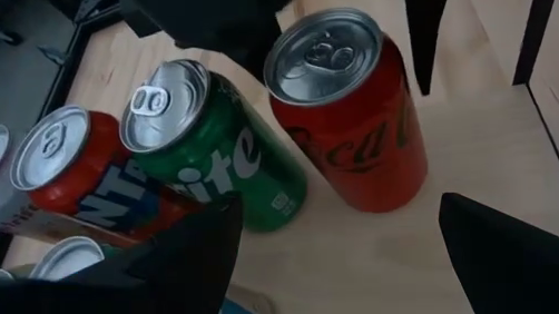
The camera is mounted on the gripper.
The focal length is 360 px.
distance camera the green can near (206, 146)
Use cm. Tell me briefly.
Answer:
17.2 cm from the camera.
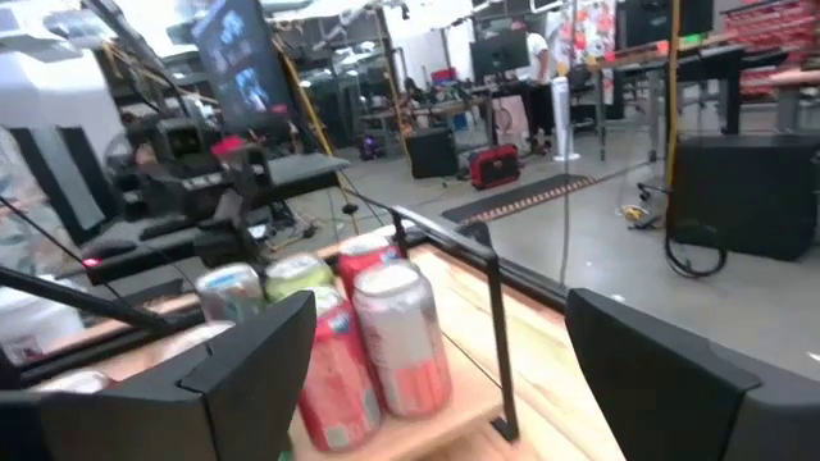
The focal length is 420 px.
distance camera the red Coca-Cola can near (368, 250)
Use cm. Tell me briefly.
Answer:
40.8 cm from the camera.
